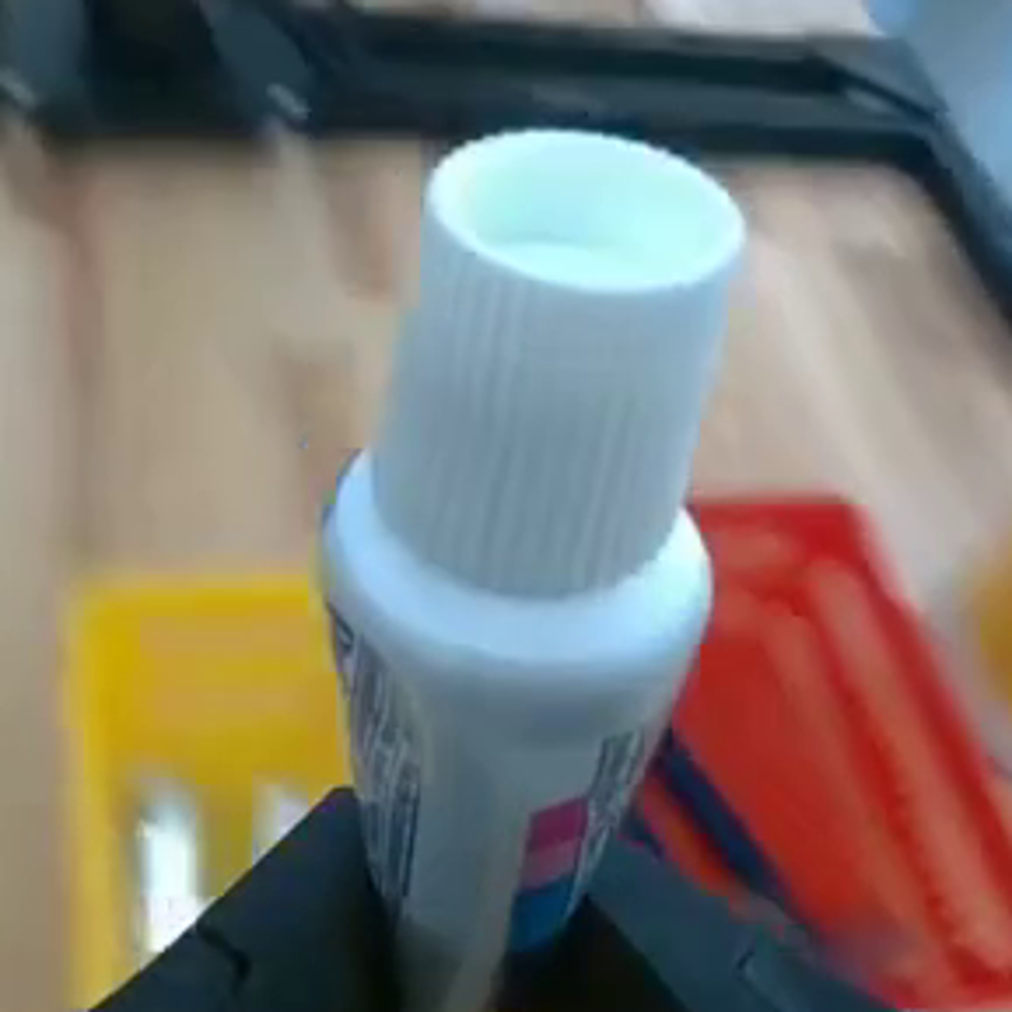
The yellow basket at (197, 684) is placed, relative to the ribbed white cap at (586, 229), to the left in this shot.
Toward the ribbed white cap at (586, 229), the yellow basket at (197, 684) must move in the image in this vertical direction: up.
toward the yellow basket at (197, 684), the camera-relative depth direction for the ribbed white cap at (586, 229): farther
